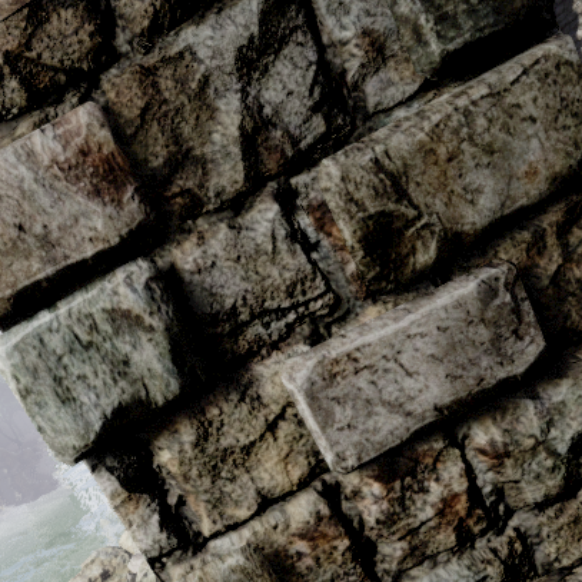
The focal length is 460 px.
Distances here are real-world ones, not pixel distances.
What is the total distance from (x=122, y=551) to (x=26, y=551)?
49.8 feet

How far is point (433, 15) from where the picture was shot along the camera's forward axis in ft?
6.20

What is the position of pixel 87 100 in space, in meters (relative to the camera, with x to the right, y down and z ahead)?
(-0.77, -0.70, 1.72)

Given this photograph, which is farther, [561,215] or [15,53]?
[561,215]

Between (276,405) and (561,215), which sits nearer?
(276,405)

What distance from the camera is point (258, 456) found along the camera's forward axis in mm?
1884

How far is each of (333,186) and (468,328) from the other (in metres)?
0.79

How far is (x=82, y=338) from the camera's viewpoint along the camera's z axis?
5.42ft

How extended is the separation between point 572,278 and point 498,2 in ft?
3.63

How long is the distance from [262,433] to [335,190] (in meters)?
1.03

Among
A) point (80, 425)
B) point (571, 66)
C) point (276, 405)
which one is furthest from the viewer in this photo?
point (571, 66)

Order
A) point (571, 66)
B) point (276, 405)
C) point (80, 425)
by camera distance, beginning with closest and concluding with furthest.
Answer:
point (80, 425) < point (276, 405) < point (571, 66)

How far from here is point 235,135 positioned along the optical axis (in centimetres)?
183

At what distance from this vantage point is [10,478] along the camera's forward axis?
40.4 metres

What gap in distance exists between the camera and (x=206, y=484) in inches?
72.6

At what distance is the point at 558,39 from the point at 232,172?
135 centimetres

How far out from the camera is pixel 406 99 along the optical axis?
196 cm

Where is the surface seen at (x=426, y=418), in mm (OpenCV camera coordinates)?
(558, 541, 1949)

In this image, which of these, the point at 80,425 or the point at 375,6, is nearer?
the point at 80,425

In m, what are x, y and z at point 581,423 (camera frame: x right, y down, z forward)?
(1.27, 0.61, 2.16)

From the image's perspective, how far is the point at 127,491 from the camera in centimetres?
178

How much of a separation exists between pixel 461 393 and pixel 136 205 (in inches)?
59.7

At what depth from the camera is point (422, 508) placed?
203 cm
